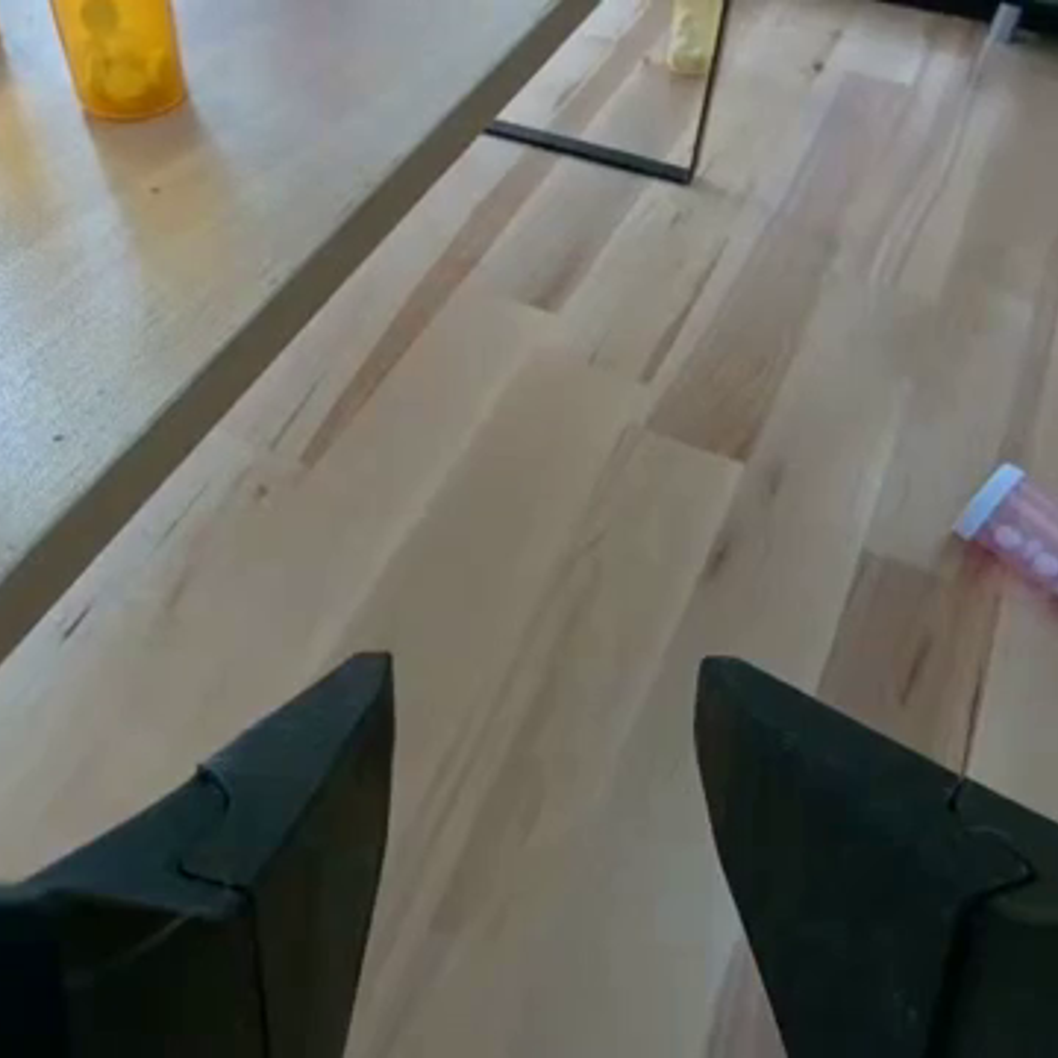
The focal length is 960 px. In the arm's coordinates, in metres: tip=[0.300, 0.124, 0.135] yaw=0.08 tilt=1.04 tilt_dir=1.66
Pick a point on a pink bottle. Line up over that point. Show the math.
Pink bottle: at (1021, 524)
Spot straight below the gripper: (534, 1018)
Gap right in the picture ≈ 0.155 m
Gap up in the picture ≈ 0.133 m
Picture right, in the arm's axes = (cos(yaw), sin(yaw)) = (cos(0.08), sin(0.08)) = (0.997, 0.080)
Picture up, in the arm's axes = (-sin(yaw), cos(yaw)) = (-0.080, 0.997)
Move = gap right × picture right + gap up × picture up = 0.155 × (0.997, 0.080) + 0.133 × (-0.080, 0.997) = (0.144, 0.145) m
Goal = tip + move = (0.300, 0.124) + (0.144, 0.145) = (0.444, 0.269) m
Length of the move = √(0.144² + 0.145²) = 0.204 m
Lined up before moving (within 0.02 m)? 0.204 ≥ 0.02, so no
